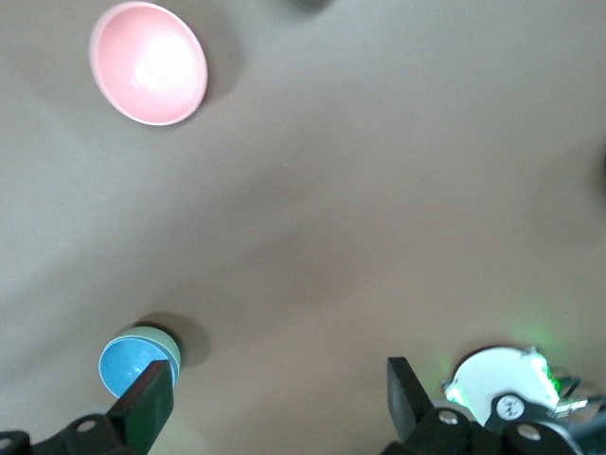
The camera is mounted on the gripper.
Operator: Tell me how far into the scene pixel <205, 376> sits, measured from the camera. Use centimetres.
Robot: 72.7 centimetres, roughly.
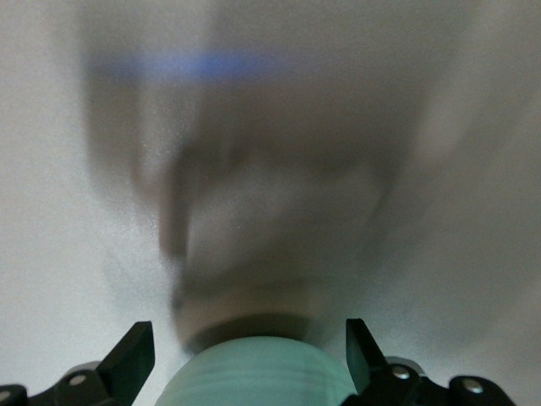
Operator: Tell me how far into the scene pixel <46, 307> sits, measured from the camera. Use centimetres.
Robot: 17.5 centimetres, roughly.
